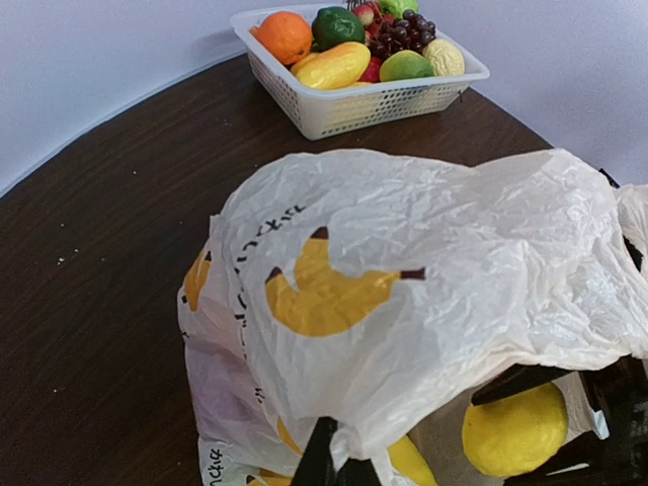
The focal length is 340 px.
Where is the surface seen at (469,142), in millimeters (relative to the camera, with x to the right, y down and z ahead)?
(223, -181, 505)

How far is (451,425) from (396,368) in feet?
0.76

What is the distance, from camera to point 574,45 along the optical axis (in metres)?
0.46

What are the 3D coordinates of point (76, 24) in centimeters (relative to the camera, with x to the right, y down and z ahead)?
(-33.1, -29.6, 28.4)

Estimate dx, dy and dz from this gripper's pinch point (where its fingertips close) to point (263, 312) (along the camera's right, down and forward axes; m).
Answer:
(-0.024, -0.033, 0.018)

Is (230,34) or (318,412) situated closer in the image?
(318,412)

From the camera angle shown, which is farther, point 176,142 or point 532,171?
point 176,142

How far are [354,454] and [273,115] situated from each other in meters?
0.46

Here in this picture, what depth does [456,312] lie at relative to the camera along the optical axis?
85 millimetres

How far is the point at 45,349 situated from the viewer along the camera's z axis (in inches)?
9.50

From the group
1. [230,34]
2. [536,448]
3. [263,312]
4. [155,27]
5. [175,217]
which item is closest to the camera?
[263,312]

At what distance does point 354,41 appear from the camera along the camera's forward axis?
0.39m

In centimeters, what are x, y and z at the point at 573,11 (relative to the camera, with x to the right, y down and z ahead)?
(45.0, -45.1, 41.2)

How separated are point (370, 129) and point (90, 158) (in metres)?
0.39

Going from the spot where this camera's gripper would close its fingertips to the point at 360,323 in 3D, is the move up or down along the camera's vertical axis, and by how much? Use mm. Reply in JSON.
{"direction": "up", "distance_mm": 34}

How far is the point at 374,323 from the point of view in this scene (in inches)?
3.55

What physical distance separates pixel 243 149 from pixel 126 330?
25.7cm

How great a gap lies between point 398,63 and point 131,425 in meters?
0.50

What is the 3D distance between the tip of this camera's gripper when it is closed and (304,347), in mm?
27

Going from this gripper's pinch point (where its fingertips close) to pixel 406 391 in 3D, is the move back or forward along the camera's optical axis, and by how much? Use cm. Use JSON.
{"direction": "back", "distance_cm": 1.9}

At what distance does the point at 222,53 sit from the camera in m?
0.52

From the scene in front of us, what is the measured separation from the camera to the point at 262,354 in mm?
106

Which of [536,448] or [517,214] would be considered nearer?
[517,214]

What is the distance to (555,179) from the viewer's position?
120mm

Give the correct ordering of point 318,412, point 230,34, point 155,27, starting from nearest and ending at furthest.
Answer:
point 318,412 < point 155,27 < point 230,34

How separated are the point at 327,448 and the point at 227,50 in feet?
2.13

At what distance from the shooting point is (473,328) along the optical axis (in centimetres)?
8.2
